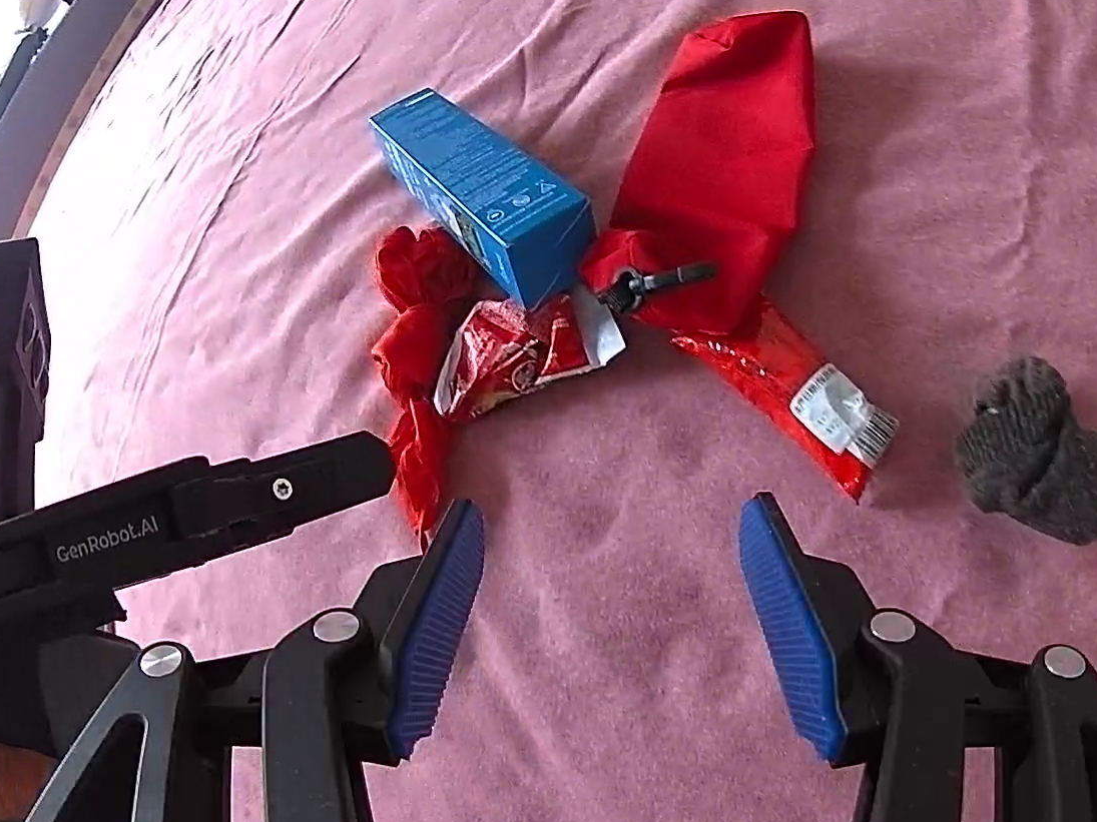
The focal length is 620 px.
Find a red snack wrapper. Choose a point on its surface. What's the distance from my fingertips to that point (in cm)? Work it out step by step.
Where the fingertips would meet: at (613, 524), depth ≈ 12.9 cm
Red snack wrapper: at (764, 361), depth ≈ 24.9 cm
Ahead = object depth - fingertip depth = 24.9 - 12.9 = 12.0 cm
Right of the fingertips ≈ 6.4 cm
Down from the fingertips ≈ -3.4 cm
Straight-line distance = √(ahead² + right² + down²) = √(12.0² + 6.4² + (-3.4)²) = 14.0 cm
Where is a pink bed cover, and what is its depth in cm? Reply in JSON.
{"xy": [1093, 135], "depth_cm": 23.7}
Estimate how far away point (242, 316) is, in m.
0.416
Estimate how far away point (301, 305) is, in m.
0.390
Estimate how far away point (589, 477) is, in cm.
28.3
